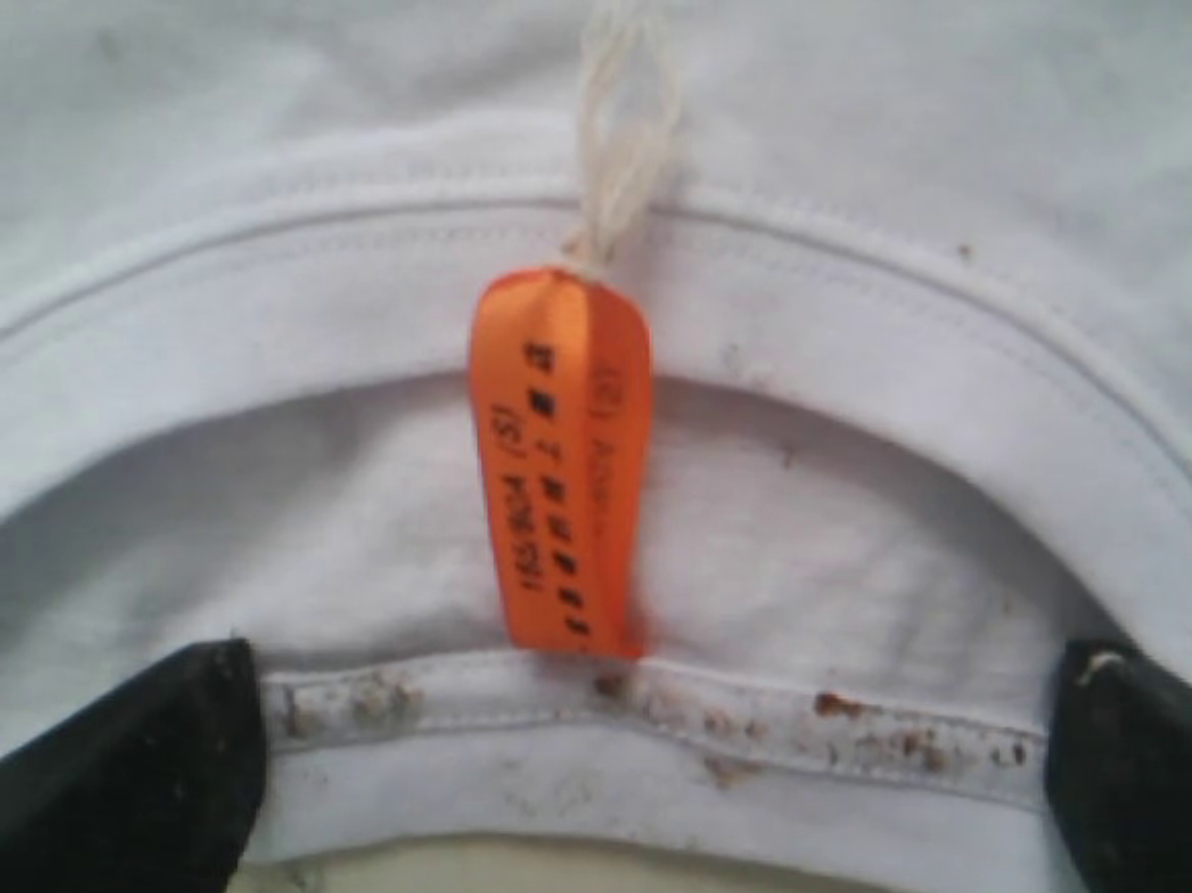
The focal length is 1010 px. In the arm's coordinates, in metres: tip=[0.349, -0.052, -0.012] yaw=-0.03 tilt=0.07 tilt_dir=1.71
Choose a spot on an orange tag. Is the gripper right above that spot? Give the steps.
Orange tag: at (562, 347)
Where the gripper would land: (665, 714)
Error right in the image ~ -0.009 m
Error up in the image ~ 0.048 m
Image right, in the arm's axes = (cos(yaw), sin(yaw)) = (cos(-0.03), sin(-0.03)) = (1.000, -0.030)
Image up, in the arm's axes = (-sin(yaw), cos(yaw)) = (0.030, 1.000)
Move = error right * image right + error up * image up = -0.009 * (1.000, -0.030) + 0.048 * (0.030, 1.000) = (-0.008, 0.048) m
New position = tip + move = (0.349, -0.052) + (-0.008, 0.048) = (0.341, -0.004) m
Length of the move = sqrt((-0.008)**2 + 0.048**2) = 0.049 m
Lined up (within 0.02 m)? 0.049 >= 0.02, so no
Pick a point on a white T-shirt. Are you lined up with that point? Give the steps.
White T-shirt: at (967, 277)
Where the gripper would land: (665, 714)
Error right in the image ~ 0.030 m
Error up in the image ~ 0.051 m
Image right, in the arm's axes = (cos(yaw), sin(yaw)) = (cos(-0.03), sin(-0.03)) = (1.000, -0.030)
Image up, in the arm's axes = (-sin(yaw), cos(yaw)) = (0.030, 1.000)
Move = error right * image right + error up * image up = 0.030 * (1.000, -0.030) + 0.051 * (0.030, 1.000) = (0.032, 0.050) m
New position = tip + move = (0.349, -0.052) + (0.032, 0.050) = (0.381, -0.002) m
Length of the move = sqrt(0.032**2 + 0.050**2) = 0.059 m
Lined up (within 0.02 m)? 0.059 >= 0.02, so no
